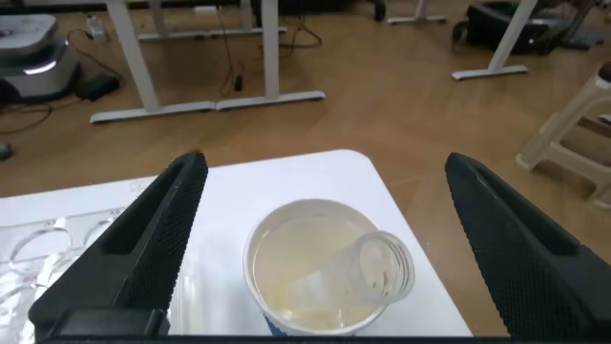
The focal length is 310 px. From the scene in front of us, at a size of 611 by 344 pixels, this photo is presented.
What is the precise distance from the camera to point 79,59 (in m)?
1.932

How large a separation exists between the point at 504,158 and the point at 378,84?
31.71 inches

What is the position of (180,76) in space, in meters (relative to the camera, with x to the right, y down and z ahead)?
(-0.730, -0.588, 1.843)

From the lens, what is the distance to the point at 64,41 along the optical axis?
1716mm

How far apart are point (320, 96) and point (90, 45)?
1640 millimetres

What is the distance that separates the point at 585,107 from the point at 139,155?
71.54 inches

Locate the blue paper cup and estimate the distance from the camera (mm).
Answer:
(248,274), 148 mm

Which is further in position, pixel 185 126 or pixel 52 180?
pixel 185 126

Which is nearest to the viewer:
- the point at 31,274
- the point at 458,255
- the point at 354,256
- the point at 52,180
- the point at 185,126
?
the point at 354,256

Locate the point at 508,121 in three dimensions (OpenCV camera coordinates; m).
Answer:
(1.111, -0.290, 1.661)

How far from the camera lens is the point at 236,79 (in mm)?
1769

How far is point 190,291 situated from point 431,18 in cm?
308.7

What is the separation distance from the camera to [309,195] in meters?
0.307

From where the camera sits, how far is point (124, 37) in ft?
4.146

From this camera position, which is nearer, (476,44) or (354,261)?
(354,261)

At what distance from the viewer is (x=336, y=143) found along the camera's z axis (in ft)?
4.849

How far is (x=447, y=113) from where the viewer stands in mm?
1696

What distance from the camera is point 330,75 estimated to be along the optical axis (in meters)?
1.932
